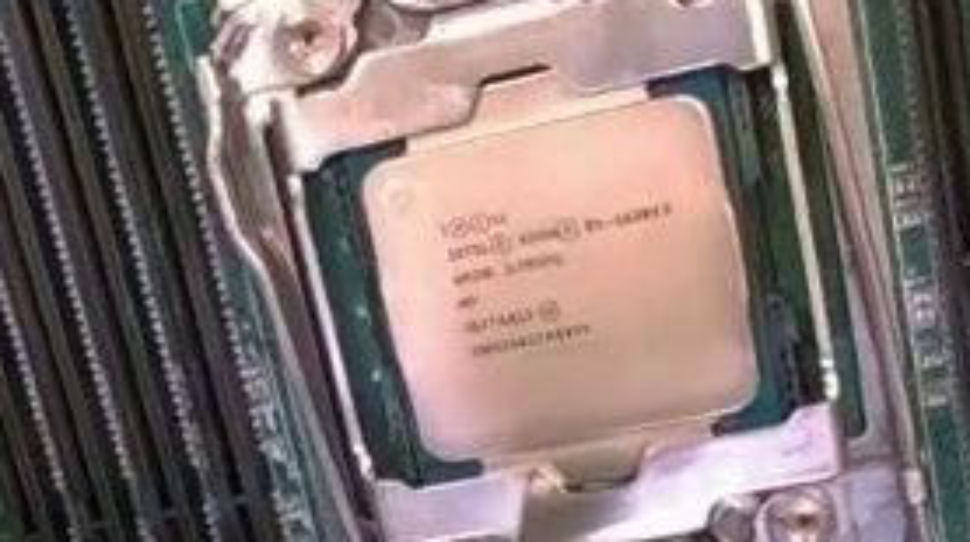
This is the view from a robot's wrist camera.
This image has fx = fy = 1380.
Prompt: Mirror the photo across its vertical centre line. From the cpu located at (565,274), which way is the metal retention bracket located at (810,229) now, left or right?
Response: Left.

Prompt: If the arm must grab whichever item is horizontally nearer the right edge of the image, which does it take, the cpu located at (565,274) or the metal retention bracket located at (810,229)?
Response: The metal retention bracket.

